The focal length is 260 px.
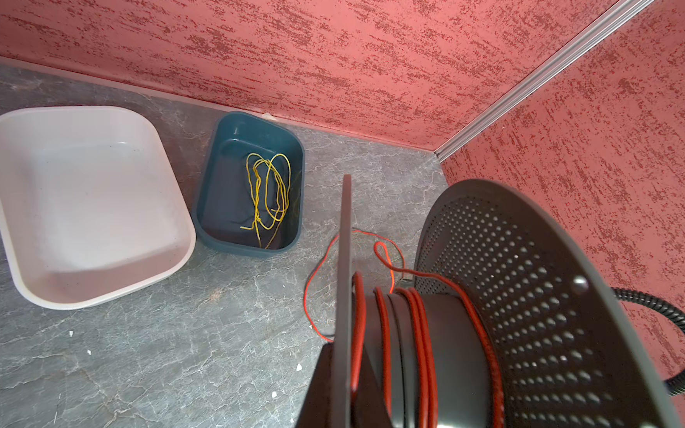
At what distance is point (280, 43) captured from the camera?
0.467m

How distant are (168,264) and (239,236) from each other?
0.384ft

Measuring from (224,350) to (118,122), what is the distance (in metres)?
0.345

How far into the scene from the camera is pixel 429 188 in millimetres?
812

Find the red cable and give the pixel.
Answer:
[427,351]

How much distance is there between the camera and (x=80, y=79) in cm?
41.9

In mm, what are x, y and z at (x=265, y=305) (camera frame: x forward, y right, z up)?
(433, -126, -140)

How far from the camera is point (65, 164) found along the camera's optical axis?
0.365 meters

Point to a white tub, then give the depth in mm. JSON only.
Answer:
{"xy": [86, 201], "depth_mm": 362}

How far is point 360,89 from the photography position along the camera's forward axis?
1.989 ft

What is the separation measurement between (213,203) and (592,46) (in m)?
0.911

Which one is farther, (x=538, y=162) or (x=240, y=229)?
(x=538, y=162)

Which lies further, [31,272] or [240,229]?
[240,229]

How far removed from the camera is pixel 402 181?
0.753 meters

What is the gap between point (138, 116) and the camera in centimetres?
37.7

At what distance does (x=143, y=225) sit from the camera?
0.384 metres

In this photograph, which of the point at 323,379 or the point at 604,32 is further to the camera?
the point at 604,32

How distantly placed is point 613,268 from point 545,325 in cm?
75.3

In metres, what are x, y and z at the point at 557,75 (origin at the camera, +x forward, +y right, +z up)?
(0.676, 0.563, 0.340)

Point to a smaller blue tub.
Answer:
(211, 186)
